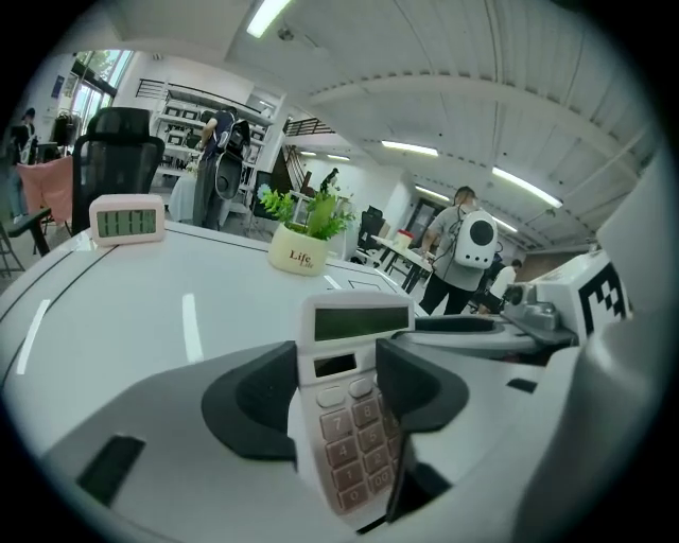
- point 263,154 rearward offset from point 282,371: 7.8 ft
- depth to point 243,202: 9.0 ft
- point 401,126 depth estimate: 8.0 ft
